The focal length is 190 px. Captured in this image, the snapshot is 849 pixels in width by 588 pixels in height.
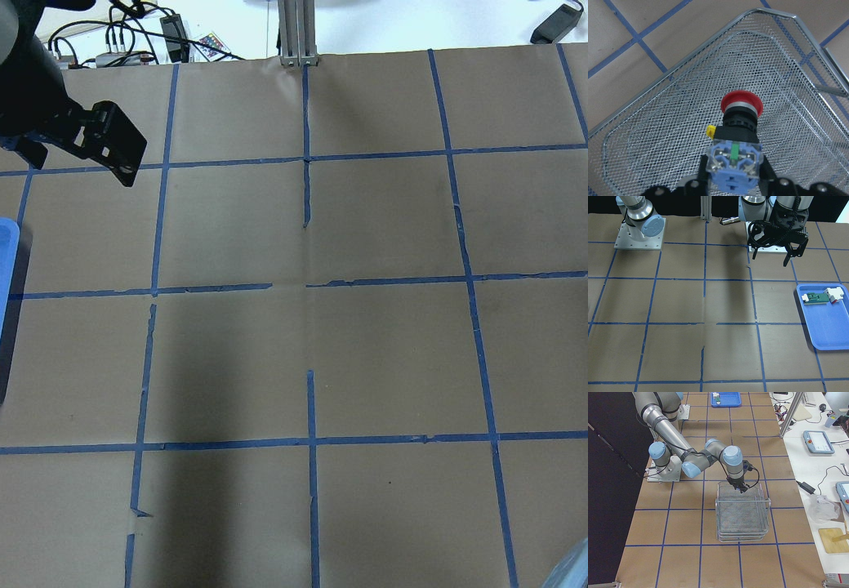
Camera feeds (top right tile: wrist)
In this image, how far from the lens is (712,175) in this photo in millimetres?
126

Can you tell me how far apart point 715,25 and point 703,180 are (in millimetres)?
314

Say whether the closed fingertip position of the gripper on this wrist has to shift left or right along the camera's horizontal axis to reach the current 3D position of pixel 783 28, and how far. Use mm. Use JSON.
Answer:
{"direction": "right", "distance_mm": 120}

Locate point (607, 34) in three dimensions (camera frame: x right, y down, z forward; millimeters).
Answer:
(-200, -114, 338)

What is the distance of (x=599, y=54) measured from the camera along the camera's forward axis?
33.6cm

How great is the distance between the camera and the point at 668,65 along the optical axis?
0.355 m

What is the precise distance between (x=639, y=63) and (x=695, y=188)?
0.296 metres

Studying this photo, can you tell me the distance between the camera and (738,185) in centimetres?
12.9

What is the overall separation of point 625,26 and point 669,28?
7.6cm

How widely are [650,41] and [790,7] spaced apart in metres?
0.288

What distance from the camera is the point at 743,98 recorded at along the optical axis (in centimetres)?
18.5

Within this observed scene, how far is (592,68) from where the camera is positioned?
0.335 m

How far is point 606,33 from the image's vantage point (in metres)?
0.338

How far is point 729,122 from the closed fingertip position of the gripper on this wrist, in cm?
3.7

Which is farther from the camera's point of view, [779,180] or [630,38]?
[630,38]

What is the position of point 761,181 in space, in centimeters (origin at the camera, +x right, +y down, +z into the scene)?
(3.1, 6.0, 13.6)

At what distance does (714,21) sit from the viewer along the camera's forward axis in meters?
0.367

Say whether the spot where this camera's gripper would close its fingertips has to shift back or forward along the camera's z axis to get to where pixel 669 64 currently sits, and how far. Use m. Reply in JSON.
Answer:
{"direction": "forward", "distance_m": 0.195}

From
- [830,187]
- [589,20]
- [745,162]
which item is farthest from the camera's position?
[589,20]

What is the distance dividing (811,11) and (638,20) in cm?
34.7

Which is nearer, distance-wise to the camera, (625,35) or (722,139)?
(722,139)

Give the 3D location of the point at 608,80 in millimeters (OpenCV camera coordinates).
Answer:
(-198, -33, 340)

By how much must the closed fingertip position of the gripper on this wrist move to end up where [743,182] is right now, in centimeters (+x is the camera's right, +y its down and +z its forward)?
(0.4, -0.1, -3.4)

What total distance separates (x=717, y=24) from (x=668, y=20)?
9.3 centimetres

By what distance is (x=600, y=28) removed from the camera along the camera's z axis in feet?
1.102

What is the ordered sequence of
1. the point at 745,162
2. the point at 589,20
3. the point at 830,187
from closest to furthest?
1. the point at 830,187
2. the point at 745,162
3. the point at 589,20

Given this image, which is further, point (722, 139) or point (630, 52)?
point (630, 52)
